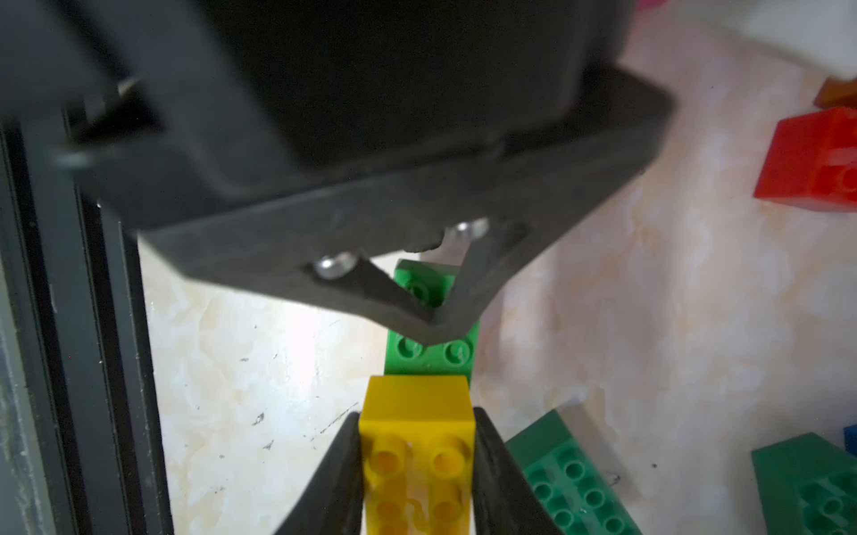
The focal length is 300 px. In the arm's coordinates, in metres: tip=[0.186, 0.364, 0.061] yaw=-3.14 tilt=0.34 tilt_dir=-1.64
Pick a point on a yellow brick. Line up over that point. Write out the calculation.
Yellow brick: pixel (418, 444)
Spot straight below the gripper: (421, 432)
Offset right in the picture ≈ -0.001 m
Offset up in the picture ≈ 0.005 m (as if seen from straight overhead; perspective puts the point's pixel below the landing spot)
Picture right, in the arm's axes = (cos(yaw), sin(yaw)) = (cos(-3.14), sin(-3.14)) = (-1.000, -0.002)
Picture up, in the arm's axes = (-sin(yaw), cos(yaw)) = (0.002, -1.000)
Move = offset right × picture right + offset up × picture up = -0.001 × (-1.000, -0.002) + 0.005 × (0.002, -1.000) = (0.001, -0.005) m
Target = tip + move = (0.186, 0.364) + (0.001, -0.005) = (0.187, 0.359) m
Distance to move = √(0.001² + (-0.005)²) = 0.005 m
Lined up already (within 0.02 m)? 0.005 < 0.02, so yes
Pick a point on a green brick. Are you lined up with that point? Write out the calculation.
Green brick: pixel (431, 357)
Spot straight below the gripper: (421, 432)
Offset right in the picture ≈ 0.004 m
Offset up in the picture ≈ 0.021 m
Picture right, in the arm's axes = (cos(yaw), sin(yaw)) = (cos(-3.14), sin(-3.14)) = (-1.000, -0.002)
Picture up, in the arm's axes = (-sin(yaw), cos(yaw)) = (0.002, -1.000)
Move = offset right × picture right + offset up × picture up = 0.004 × (-1.000, -0.002) + 0.021 × (0.002, -1.000) = (-0.004, -0.021) m
Target = tip + move = (0.186, 0.364) + (-0.004, -0.021) = (0.182, 0.343) m
Distance to move = √((-0.004)² + (-0.021)²) = 0.021 m
Lined up (within 0.02 m)? 0.021 ≥ 0.02, so no
